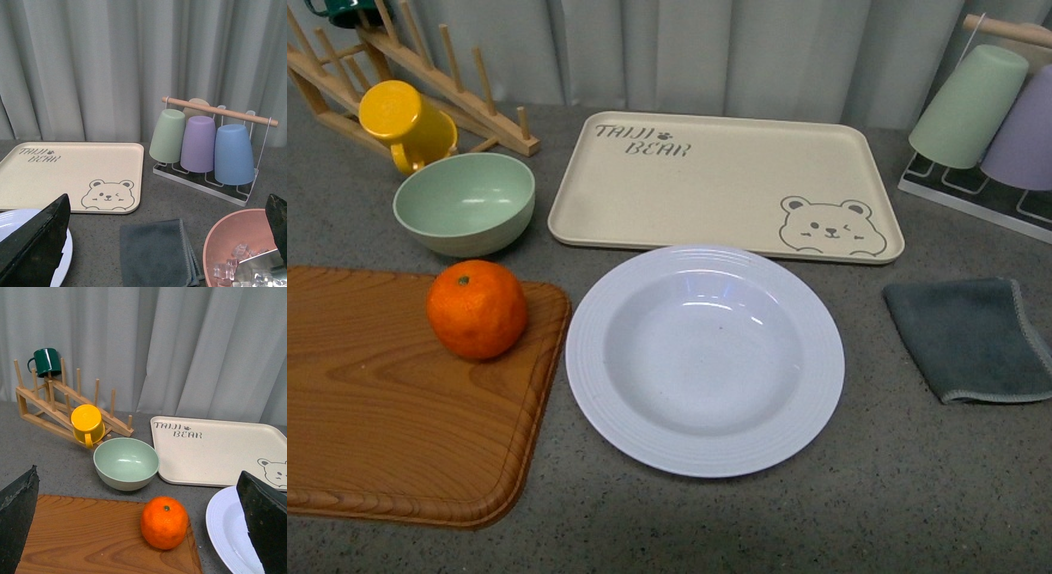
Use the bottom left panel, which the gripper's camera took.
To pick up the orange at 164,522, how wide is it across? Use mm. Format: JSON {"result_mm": 73}
